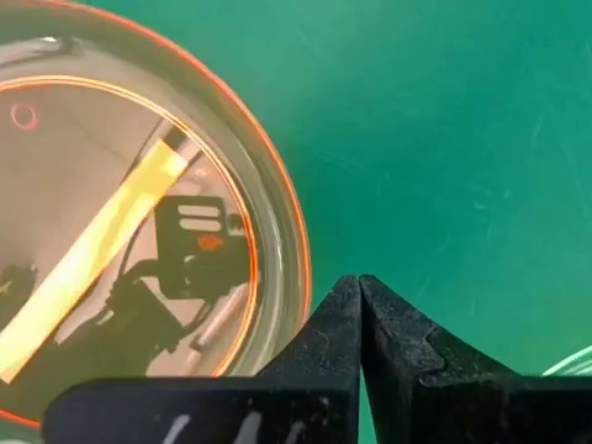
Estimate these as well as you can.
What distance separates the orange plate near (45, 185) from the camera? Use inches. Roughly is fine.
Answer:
Approximately 5 inches.
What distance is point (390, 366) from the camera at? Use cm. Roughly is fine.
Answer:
Approximately 7 centimeters.
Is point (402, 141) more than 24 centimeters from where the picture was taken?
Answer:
Nope.
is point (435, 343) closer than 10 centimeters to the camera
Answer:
Yep.
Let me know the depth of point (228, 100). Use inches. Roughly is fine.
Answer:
Approximately 5 inches.
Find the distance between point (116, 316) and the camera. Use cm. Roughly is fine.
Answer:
Approximately 14 centimeters.
